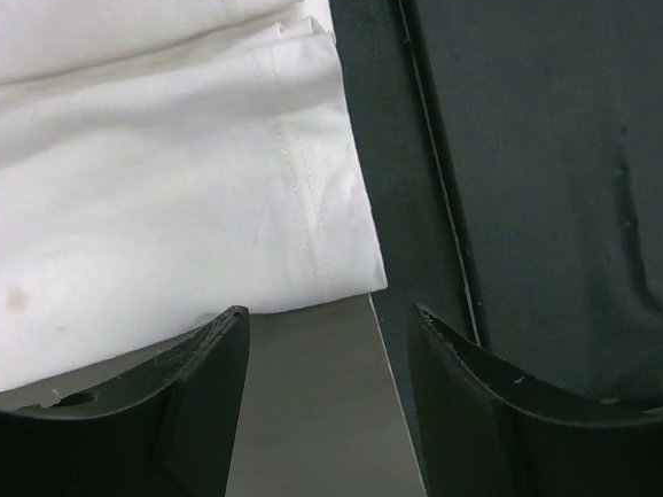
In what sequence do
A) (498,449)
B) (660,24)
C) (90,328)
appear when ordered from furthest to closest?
1. (90,328)
2. (660,24)
3. (498,449)

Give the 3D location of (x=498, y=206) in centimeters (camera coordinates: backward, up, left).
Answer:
(-16.8, 1.6, -6.2)

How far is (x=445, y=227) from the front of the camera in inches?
7.06

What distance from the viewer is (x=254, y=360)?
7.26 inches

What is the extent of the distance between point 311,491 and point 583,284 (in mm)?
145

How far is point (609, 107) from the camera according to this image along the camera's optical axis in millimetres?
159

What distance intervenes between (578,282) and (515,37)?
93 mm

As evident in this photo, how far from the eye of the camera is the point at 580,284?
0.172 meters

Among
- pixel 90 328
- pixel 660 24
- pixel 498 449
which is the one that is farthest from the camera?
pixel 90 328

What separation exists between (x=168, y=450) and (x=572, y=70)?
0.169 metres

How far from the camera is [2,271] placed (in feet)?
0.577

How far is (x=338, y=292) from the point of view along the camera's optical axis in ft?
0.574

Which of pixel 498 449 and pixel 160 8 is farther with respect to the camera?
pixel 160 8

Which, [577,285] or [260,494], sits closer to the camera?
[577,285]

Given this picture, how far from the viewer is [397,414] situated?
0.189 meters

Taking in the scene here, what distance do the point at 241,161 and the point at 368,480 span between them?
0.147 meters

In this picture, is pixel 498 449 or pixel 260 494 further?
pixel 260 494

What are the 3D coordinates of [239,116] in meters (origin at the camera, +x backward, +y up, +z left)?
(-0.164, 0.048, 0.034)

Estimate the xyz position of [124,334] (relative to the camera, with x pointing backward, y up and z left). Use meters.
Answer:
(-0.181, -0.035, 0.085)

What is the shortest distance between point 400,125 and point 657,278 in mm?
113

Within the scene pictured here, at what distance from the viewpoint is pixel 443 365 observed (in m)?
0.099

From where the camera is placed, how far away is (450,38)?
0.515 ft

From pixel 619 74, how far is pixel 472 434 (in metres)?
0.142
